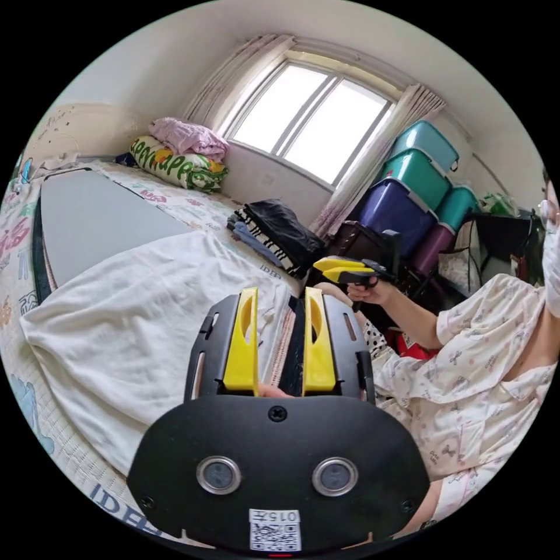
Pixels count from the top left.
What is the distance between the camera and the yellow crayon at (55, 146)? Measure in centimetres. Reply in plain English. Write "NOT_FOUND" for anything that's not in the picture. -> NOT_FOUND
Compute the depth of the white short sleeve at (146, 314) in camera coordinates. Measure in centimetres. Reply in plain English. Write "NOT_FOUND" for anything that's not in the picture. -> Estimated at 26.0 cm.
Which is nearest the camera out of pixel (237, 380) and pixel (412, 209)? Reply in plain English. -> The closer one is pixel (237, 380).
